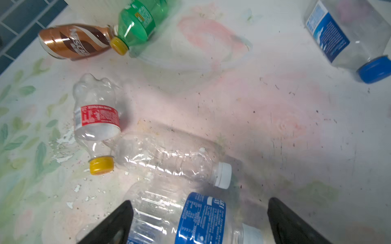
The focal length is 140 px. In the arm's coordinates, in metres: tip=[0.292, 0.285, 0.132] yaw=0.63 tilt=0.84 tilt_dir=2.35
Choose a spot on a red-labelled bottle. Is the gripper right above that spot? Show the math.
Red-labelled bottle: pixel (96, 117)
Spot straight below the gripper: (208, 196)
Gap right in the picture: about -0.162 m
Gap up in the picture: about 0.100 m
Picture right, in the arm's axes = (cos(yaw), sin(yaw)) = (cos(0.63), sin(0.63)) = (0.808, 0.589)
Picture up, in the arm's axes = (-sin(yaw), cos(yaw)) = (-0.589, 0.808)
Move = gap right * picture right + gap up * picture up = -0.162 * (0.808, 0.589) + 0.100 * (-0.589, 0.808) = (-0.190, -0.015) m
Goal = tip + move = (0.292, 0.285) + (-0.190, -0.015) = (0.102, 0.270) m
Length of the move = sqrt((-0.190)^2 + (-0.015)^2) = 0.191 m
Lined up (within 0.02 m)? 0.191 >= 0.02, so no
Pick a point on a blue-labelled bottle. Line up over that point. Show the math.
Blue-labelled bottle: pixel (200, 219)
Spot straight below the gripper: (208, 196)
Gap right in the picture: about -0.006 m
Gap up in the picture: about -0.019 m
Picture right, in the arm's axes = (cos(yaw), sin(yaw)) = (cos(0.63), sin(0.63)) = (0.808, 0.589)
Picture up, in the arm's axes = (-sin(yaw), cos(yaw)) = (-0.589, 0.808)
Move = gap right * picture right + gap up * picture up = -0.006 * (0.808, 0.589) + (-0.019) * (-0.589, 0.808) = (0.006, -0.019) m
Goal = tip + move = (0.292, 0.285) + (0.006, -0.019) = (0.298, 0.266) m
Length of the move = sqrt(0.006^2 + (-0.019)^2) = 0.01992 m
Lined up before the move (within 0.02 m)? 0.01992 < 0.02, so yes
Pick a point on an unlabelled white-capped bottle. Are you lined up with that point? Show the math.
Unlabelled white-capped bottle: pixel (169, 160)
Spot straight below the gripper: (208, 196)
Gap right in the picture: about -0.066 m
Gap up in the picture: about 0.047 m
Picture right, in the arm's axes = (cos(yaw), sin(yaw)) = (cos(0.63), sin(0.63)) = (0.808, 0.589)
Picture up, in the arm's axes = (-sin(yaw), cos(yaw)) = (-0.589, 0.808)
Move = gap right * picture right + gap up * picture up = -0.066 * (0.808, 0.589) + 0.047 * (-0.589, 0.808) = (-0.081, -0.001) m
Goal = tip + move = (0.292, 0.285) + (-0.081, -0.001) = (0.211, 0.284) m
Length of the move = sqrt((-0.081)^2 + (-0.001)^2) = 0.081 m
Lined up (within 0.02 m)? 0.081 >= 0.02, so no
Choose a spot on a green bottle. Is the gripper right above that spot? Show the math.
Green bottle: pixel (137, 21)
Spot straight below the gripper: (208, 196)
Gap right in the picture: about -0.127 m
Gap up in the picture: about 0.292 m
Picture right, in the arm's axes = (cos(yaw), sin(yaw)) = (cos(0.63), sin(0.63)) = (0.808, 0.589)
Picture up, in the arm's axes = (-sin(yaw), cos(yaw)) = (-0.589, 0.808)
Move = gap right * picture right + gap up * picture up = -0.127 * (0.808, 0.589) + 0.292 * (-0.589, 0.808) = (-0.275, 0.161) m
Goal = tip + move = (0.292, 0.285) + (-0.275, 0.161) = (0.017, 0.446) m
Length of the move = sqrt((-0.275)^2 + 0.161^2) = 0.319 m
Lined up (within 0.02 m)? 0.319 >= 0.02, so no
